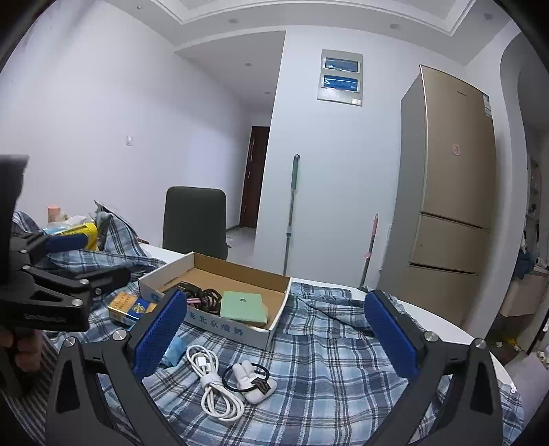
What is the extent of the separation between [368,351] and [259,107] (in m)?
4.268

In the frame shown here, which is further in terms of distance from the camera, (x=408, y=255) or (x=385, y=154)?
(x=385, y=154)

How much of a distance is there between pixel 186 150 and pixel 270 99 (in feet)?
5.996

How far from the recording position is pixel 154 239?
2.126 metres

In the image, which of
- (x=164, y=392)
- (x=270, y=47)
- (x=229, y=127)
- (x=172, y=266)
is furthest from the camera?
(x=229, y=127)

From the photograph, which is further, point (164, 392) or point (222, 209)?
point (222, 209)

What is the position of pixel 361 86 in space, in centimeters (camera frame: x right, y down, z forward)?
(64.8, -105.0, 118.9)

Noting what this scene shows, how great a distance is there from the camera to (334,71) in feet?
3.991

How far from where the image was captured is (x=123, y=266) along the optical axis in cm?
14.1

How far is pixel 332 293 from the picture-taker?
1.552ft

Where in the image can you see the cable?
(211, 381)

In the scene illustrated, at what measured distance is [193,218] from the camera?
3.716 feet

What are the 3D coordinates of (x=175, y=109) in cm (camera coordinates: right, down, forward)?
(-112.3, -135.9, 193.6)

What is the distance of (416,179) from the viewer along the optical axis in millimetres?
901

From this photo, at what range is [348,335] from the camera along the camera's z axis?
0.311 metres

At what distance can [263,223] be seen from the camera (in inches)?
60.93

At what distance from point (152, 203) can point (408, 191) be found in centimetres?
230.2

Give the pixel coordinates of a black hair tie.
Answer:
[250,377]

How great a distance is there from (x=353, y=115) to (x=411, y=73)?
707 millimetres
